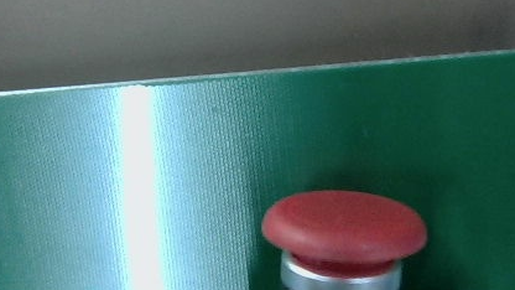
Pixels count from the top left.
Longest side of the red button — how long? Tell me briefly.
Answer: 4.2 centimetres end to end.
